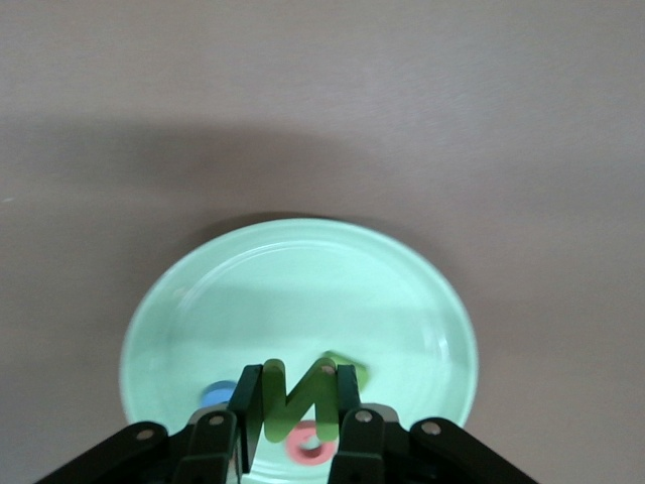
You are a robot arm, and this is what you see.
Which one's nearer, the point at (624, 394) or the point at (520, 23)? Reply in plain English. Comparing the point at (624, 394) with the point at (520, 23), the nearer to the camera is the point at (520, 23).
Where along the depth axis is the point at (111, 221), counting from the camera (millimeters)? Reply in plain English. The camera is separated from the point at (111, 221) by 212 millimetres.
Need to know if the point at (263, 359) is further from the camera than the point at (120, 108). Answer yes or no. Yes
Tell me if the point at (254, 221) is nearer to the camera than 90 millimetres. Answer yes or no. No
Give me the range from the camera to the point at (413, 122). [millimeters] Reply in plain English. The point at (413, 122) appears at a camera distance of 206 millimetres.
